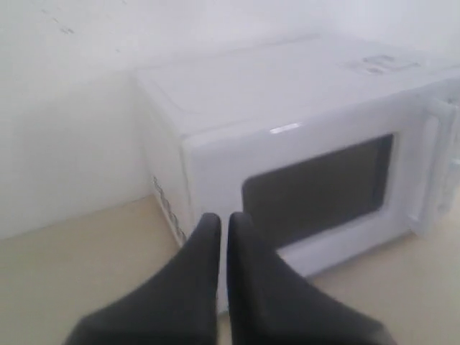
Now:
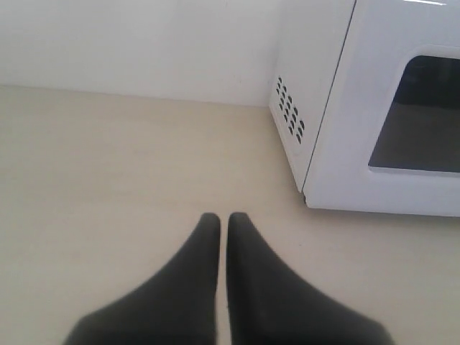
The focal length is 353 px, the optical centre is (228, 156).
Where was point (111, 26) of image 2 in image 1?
out of view
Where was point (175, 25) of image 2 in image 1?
[33, 160]
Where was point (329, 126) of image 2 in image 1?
hidden
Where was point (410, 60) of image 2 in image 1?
[244, 182]
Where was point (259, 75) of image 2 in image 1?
[135, 171]
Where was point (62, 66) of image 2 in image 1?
out of view
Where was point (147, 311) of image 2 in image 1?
on the gripper
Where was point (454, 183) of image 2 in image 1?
[317, 240]
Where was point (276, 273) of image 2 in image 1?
on the gripper
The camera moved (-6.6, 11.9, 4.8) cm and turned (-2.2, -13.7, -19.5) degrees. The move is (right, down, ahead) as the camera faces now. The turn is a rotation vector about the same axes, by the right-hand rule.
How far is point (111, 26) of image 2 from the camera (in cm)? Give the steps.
In image 1: out of view, so can't triangulate
Depth by eye ≈ 59.3 cm
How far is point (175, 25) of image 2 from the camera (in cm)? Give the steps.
In image 1: (33, 160)
Lens distortion: small
Corrected for the turn = (33, 160) rotated by (2.2, 13.7, 19.5) degrees = (141, 101)
Shift in y = 101 - 25 = 76 px
Pixels from centre = 101 - 156 = -55 px
Depth = (focal length × move down - pixels from centre × move ahead) / shift = (353 × 11.9 - (-55) × 4.8) / 76 = (4200.7 - (-264)) / 76 = 4464.7 / 76 = 58.7 cm
